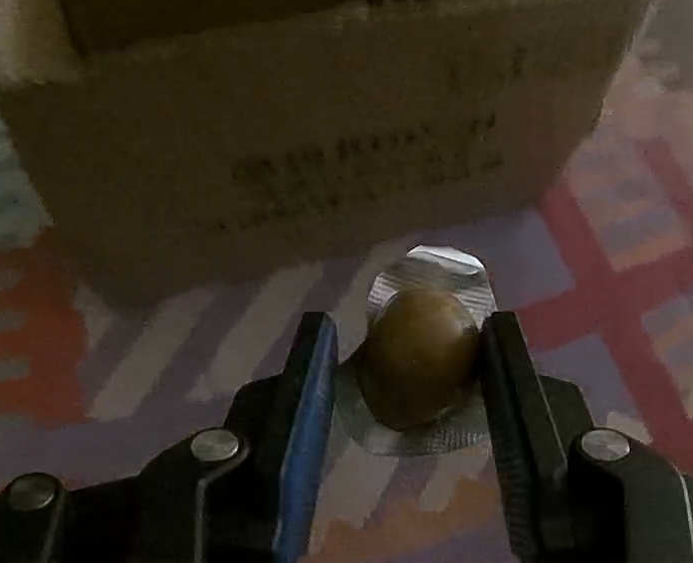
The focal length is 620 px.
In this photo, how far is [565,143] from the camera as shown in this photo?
0.263m

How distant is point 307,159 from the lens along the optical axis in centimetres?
21.1

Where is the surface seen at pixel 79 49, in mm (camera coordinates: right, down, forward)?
(-146, -117, 292)

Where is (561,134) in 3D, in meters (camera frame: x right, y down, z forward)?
(0.095, -0.063, 0.254)

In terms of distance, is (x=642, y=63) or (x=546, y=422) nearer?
(x=546, y=422)

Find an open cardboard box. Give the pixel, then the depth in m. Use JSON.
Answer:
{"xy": [314, 55], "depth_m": 0.166}

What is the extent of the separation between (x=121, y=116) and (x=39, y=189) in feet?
0.142

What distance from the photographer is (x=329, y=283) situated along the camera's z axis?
28.8 cm

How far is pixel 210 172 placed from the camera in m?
0.201

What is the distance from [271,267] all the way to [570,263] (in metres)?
0.149

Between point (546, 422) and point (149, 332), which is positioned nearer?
point (546, 422)

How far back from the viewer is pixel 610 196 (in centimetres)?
32.1

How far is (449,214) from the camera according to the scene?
28.9cm

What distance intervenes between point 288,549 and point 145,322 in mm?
215

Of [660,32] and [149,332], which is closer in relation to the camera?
[149,332]

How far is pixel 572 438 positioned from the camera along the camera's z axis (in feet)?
0.281

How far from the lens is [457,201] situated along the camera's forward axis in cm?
27.9

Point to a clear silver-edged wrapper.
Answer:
[421,367]
